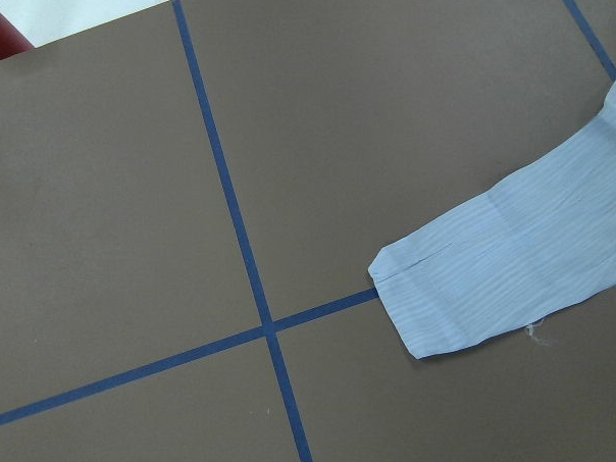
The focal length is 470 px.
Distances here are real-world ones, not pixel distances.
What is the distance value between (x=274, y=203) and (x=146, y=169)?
14.4 centimetres

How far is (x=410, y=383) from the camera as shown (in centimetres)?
40.9

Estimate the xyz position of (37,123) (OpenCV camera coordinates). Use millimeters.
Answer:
(-301, -119, 532)

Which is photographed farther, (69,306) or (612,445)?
(69,306)

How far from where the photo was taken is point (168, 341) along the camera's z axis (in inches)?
17.49

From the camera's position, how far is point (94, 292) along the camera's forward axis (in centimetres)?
46.7

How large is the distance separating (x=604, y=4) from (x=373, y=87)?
0.848 feet

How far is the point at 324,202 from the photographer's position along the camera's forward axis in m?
0.47

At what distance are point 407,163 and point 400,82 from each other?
93 mm

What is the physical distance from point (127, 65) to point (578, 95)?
48.1 centimetres

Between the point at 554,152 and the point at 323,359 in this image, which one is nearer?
the point at 323,359

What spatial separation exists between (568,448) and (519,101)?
32.1cm

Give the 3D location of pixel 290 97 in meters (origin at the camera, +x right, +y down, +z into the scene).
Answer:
(-0.019, -0.142, 0.505)

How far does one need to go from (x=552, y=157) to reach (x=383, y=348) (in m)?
0.24

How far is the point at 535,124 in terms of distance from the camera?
1.523 feet

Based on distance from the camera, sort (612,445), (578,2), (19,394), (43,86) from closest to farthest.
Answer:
(612,445) < (19,394) < (578,2) < (43,86)

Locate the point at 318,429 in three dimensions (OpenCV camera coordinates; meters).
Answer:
(0.009, 0.171, 0.407)

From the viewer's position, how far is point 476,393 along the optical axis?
0.40 meters

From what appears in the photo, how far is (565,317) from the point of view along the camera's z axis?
0.41 m

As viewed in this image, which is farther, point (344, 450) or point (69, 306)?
point (69, 306)

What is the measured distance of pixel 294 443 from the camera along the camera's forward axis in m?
0.41

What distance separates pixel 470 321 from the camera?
1.361ft

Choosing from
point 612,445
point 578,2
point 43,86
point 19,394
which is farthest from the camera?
point 43,86
